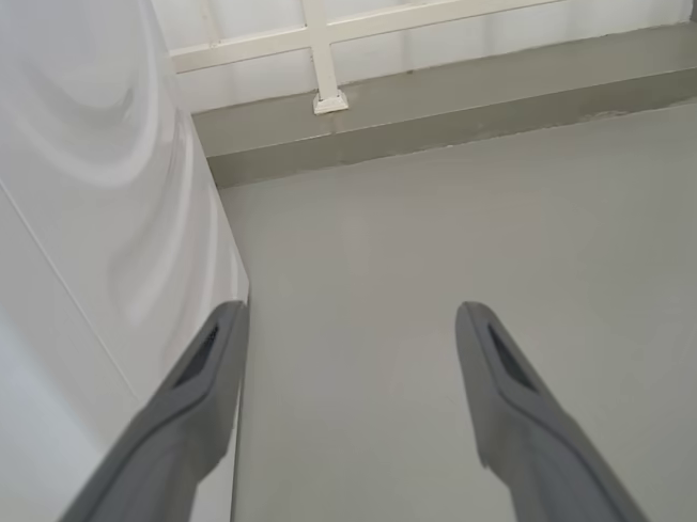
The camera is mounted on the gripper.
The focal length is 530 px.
Distance of the spot at pixel 13,200 from the lens in inches? Roughly is fine. Reply in plain English. -> Its depth is about 11 inches.
Is the spot at pixel 555,158 less than 80 inches from the camera? Yes or no? -> Yes
How far apart, point to point, are the spot at pixel 622,310 and the spot at pixel 13,200 in inches? Roughly is fine. Reply in plain English. -> They're about 26 inches apart.
Is the spot at pixel 630,335 out past 14 inches from the camera? Yes or no? -> Yes
Out of the spot at pixel 558,363 and the spot at pixel 41,219, which is closer in? Reply in plain English. -> That's the spot at pixel 41,219.
Is the gap between the camera and the spot at pixel 622,310 smaller than 12 inches? Yes or no? -> No
Please determine how far apart the spot at pixel 555,158 and the spot at pixel 558,363 are. Report lengths in inches. Roughly is fine. Reply in plain English. -> My estimate is 18 inches.
What depth would a depth sensor at the camera report for the spot at pixel 206,223 in inches? Roughly is fine. Reply in plain English. -> 25 inches, roughly.
